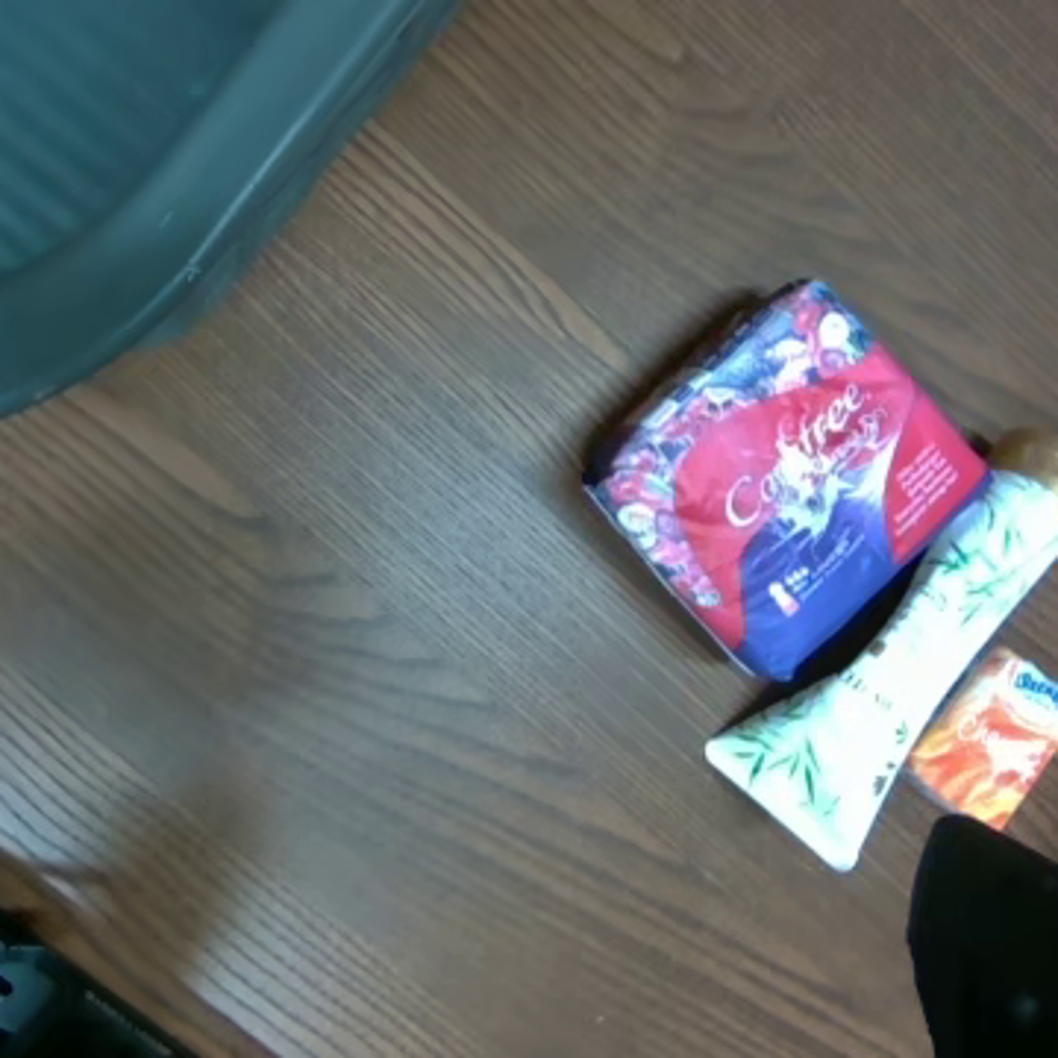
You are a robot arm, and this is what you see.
[request] Determine the distance from the tube located at (x=815, y=753) to the packet located at (x=789, y=471). Give it in meters.
[reply] Somewhere around 0.123 meters.
[request] Does the packet located at (x=789, y=471) measure less than 0.063 meters from side to side? Write 1 for yes and 0 for no.
[reply] 0
[request] What's the distance from my viewpoint to the tube located at (x=815, y=753) in meters?
[reply] It's 0.404 meters away.
